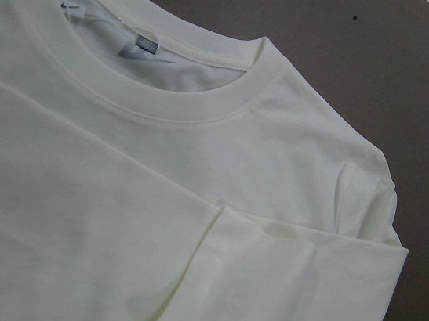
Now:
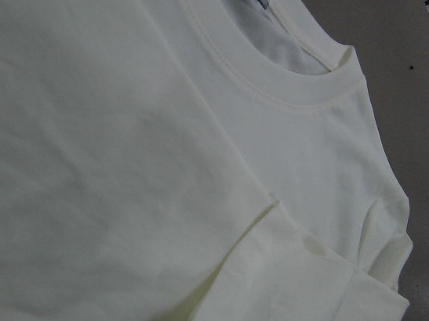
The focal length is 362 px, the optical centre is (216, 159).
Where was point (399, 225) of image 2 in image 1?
[382, 177]
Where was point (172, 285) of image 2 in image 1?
[140, 304]
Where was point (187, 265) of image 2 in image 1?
[149, 286]
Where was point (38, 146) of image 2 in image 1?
out of view
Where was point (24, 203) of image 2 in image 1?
[2, 284]
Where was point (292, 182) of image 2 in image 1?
[237, 183]
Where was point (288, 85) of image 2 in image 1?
[204, 105]
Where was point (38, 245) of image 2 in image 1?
[21, 309]
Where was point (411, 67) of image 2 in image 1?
[354, 18]
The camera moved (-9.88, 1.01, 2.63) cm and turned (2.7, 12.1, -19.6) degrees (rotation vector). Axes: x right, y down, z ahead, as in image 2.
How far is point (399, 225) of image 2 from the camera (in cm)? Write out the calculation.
Same point in image 1: (382, 177)
Lens distortion: small
Corrected for the turn = (382, 177) rotated by (-2.7, -12.1, 19.6) degrees = (281, 231)
Shift in x = 281 - 399 = -118 px
Pixels from centre = 281 - 216 = 65 px
Depth = (focal length * move right - pixels from centre * move ahead) / shift = (362 * (-9.88) - 65 * 2.63) / (-118) = (-3576.56 - 170.95) / (-118) = -3747.51 / (-118) = 31.8 cm
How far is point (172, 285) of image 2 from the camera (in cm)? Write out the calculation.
Same point in image 1: (140, 304)
Lens distortion: small
Corrected for the turn = (140, 304) rotated by (-2.7, -12.1, 19.6) degrees = (0, 286)
Shift in x = 0 - 172 = -172 px
Pixels from centre = 0 - 216 = -216 px
Depth = (focal length * move right - pixels from centre * move ahead) / shift = (362 * (-9.88) - (-216) * 2.63) / (-172) = (-3576.56 - (-568.08)) / (-172) = -3008.48 / (-172) = 17.5 cm
